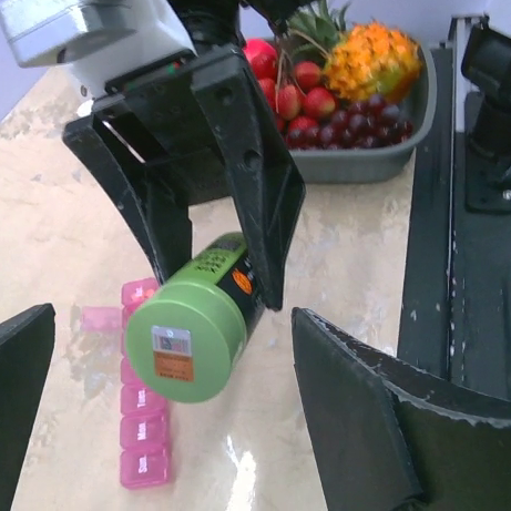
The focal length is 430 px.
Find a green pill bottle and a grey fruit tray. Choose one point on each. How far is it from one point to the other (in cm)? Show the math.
Green pill bottle: pixel (186, 336), depth ≈ 17.5 cm
Grey fruit tray: pixel (347, 166), depth ≈ 47.2 cm
Offset across the image ≈ 21.1 cm
Depth offset = 47.2 − 17.5 = 29.7 cm
Total distance = √(offset across the image² + depth offset²) = √(21.1² + 29.7²) = 36.4 cm
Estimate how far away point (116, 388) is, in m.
0.417
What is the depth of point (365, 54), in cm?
50.0
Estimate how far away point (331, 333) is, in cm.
11.6
